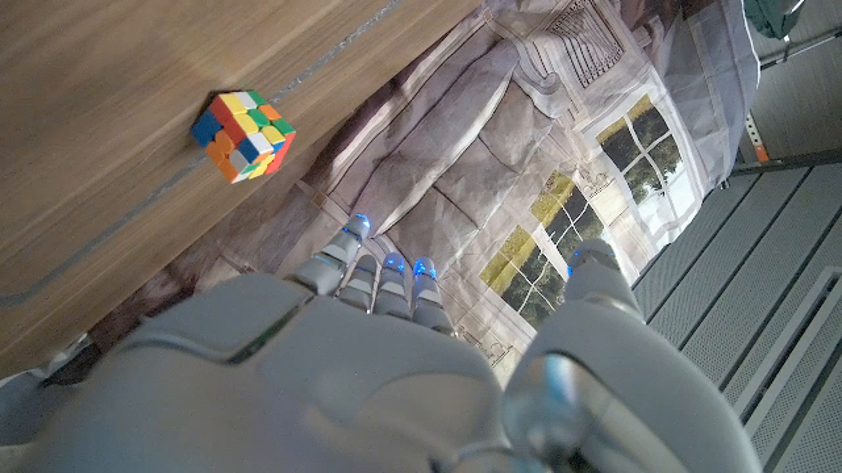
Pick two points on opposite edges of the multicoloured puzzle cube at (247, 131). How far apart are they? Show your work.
Physical size ≈ 7.2 cm
Edge pixels: (216, 163), (271, 108)
Size in pixels = √((271 - 216)² + (163 - 108)²) = 78 px
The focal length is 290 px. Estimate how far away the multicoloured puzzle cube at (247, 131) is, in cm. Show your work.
Depth = focal length · physical size / size in pixels = 290 · 7.2 / 78 = 26.8 cm
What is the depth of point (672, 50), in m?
0.867
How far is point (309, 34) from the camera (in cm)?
29.3
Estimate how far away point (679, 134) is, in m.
0.830
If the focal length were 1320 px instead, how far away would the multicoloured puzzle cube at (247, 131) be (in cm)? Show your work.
Depth = focal length · physical size / size in pixels = 1320 · 7.2 / 78 = 121.8 cm
